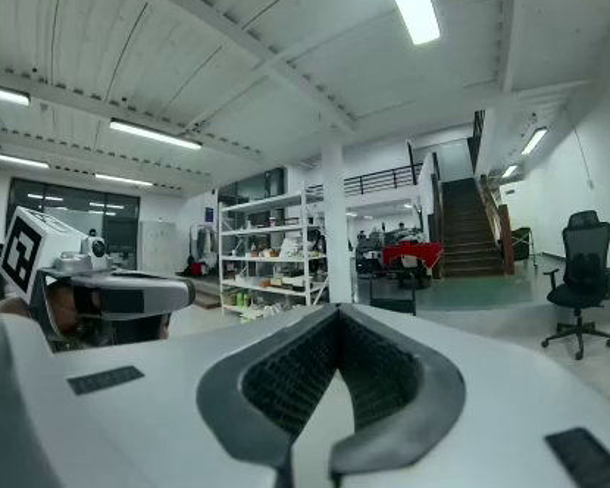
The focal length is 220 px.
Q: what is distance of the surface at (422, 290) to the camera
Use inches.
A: That's 131.2 inches.
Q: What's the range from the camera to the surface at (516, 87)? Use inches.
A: Roughly 53.6 inches from the viewpoint.
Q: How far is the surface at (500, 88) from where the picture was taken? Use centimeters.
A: It's 147.9 centimeters away.
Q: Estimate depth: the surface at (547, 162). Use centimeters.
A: The depth is 259.6 centimeters.
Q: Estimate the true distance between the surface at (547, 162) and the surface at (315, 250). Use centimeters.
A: It's about 480.7 centimeters.
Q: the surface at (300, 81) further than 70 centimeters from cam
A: Yes
